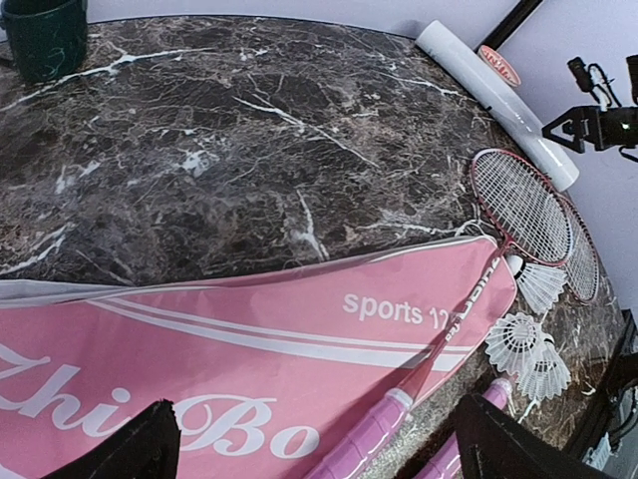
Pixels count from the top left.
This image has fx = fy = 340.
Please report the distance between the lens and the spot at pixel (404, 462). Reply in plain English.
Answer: The camera is separated from the spot at pixel (404, 462) by 9.2 in.
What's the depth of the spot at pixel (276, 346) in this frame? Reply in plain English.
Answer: The distance from the camera to the spot at pixel (276, 346) is 8.9 in.
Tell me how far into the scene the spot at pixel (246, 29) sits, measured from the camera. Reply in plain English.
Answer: The distance from the camera to the spot at pixel (246, 29) is 15.2 in.
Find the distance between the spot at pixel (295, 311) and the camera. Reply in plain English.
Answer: From where the picture was taken, the spot at pixel (295, 311) is about 9.3 in away.
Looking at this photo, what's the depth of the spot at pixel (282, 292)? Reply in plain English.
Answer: In this image, the depth of the spot at pixel (282, 292) is roughly 9.3 in.
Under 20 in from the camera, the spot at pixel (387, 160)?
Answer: yep
